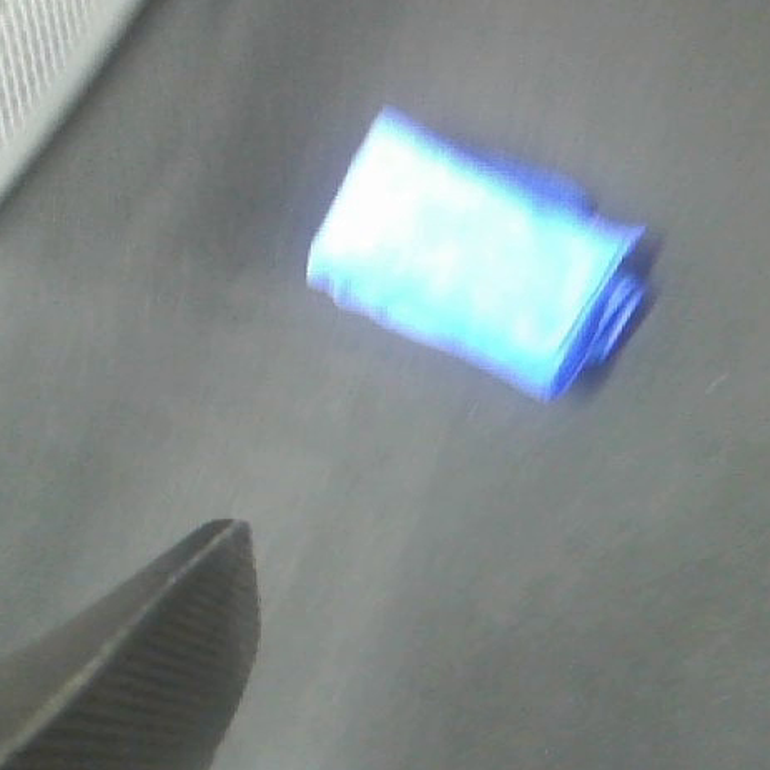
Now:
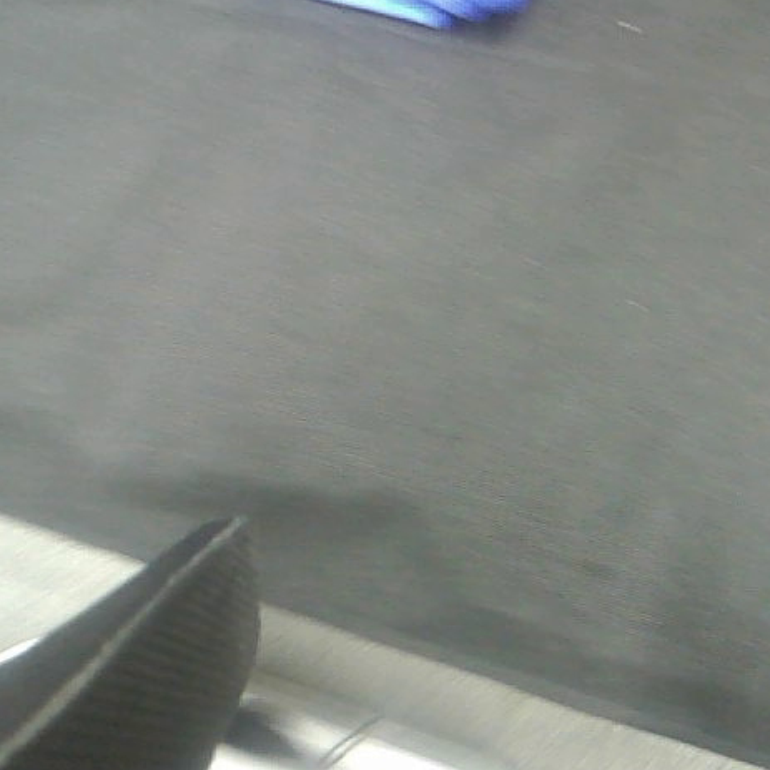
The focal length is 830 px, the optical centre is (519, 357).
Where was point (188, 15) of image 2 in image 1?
[349, 396]
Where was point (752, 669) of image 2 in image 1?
out of view
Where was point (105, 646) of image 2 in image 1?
on the gripper
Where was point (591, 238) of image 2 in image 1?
[686, 658]
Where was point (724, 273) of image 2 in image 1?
out of view
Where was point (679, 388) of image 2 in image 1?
out of view
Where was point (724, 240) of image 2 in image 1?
out of view
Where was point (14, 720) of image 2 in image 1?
on the gripper
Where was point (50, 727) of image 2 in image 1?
on the gripper
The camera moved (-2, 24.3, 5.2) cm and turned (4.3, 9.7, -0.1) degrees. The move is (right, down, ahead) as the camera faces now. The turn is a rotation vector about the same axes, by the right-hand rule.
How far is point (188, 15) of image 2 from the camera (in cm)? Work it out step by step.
Match in image 1: (349, 396)
Lens distortion: small
With the camera's turn undone = (349, 396) rotated by (-4.3, -9.7, 0.1) degrees = (194, 462)
Shift in y = 462 - 15 = 447 px
Pixels from centre = 462 - 357 = 105 px
Depth = (focal length · move down - pixels from centre · move ahead) / shift = (830 · 24.3 - 105 · 5.2) / 447 = (20169 - 546) / 447 = 19623 / 447 = 43.9 cm
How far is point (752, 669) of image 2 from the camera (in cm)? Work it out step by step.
Match in image 1: out of view, so can't triangulate
Estimated depth ≈ 28.1 cm
